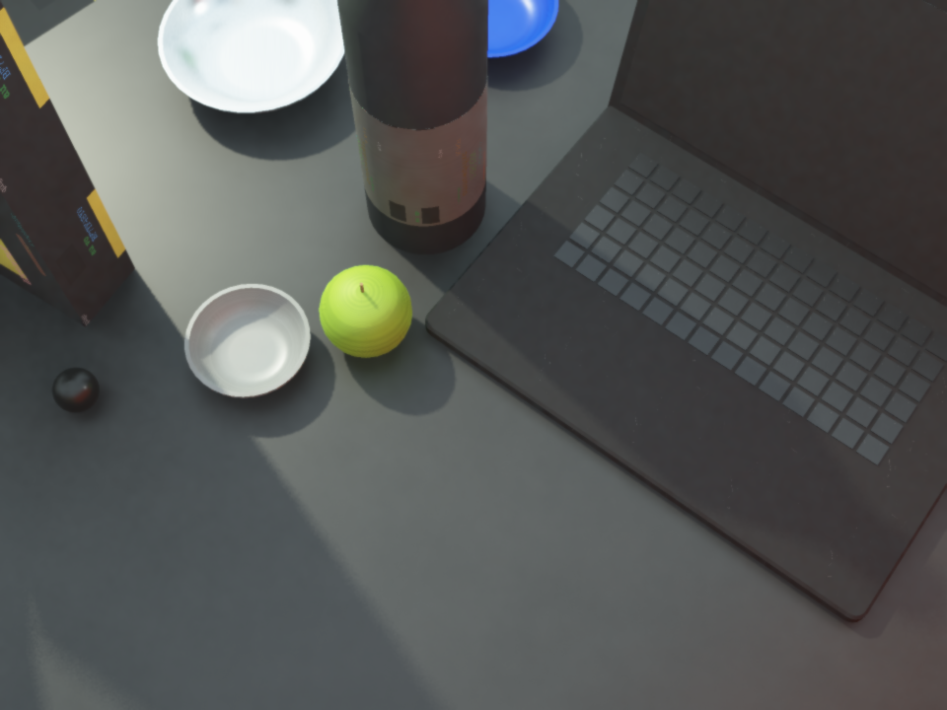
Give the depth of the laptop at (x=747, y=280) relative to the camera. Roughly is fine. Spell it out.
eighty-nine centimetres
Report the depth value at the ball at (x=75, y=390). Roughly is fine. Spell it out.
eighty-three centimetres
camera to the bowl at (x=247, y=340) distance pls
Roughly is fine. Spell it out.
eighty-eight centimetres
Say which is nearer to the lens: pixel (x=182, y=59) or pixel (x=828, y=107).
pixel (x=828, y=107)
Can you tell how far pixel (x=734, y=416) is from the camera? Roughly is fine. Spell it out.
eighty-four centimetres
